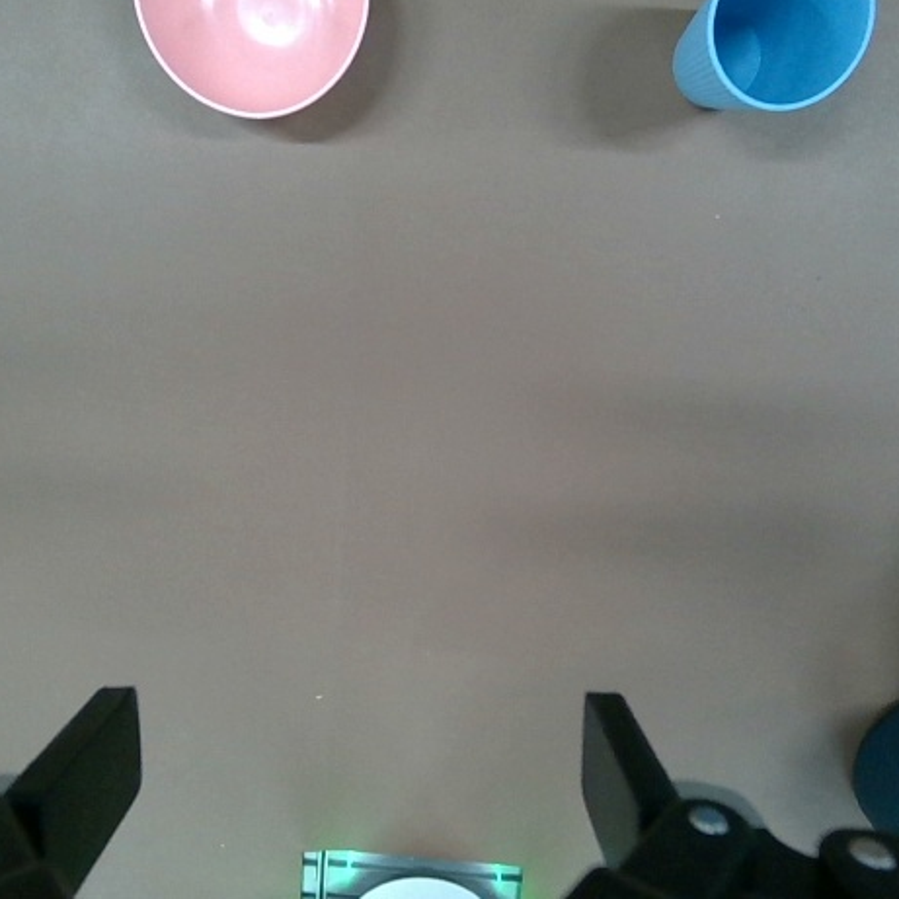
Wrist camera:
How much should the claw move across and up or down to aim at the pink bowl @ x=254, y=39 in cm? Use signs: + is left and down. 8.8, -26.9
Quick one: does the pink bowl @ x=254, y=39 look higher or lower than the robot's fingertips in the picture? higher
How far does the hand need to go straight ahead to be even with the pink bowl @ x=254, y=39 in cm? 33.9
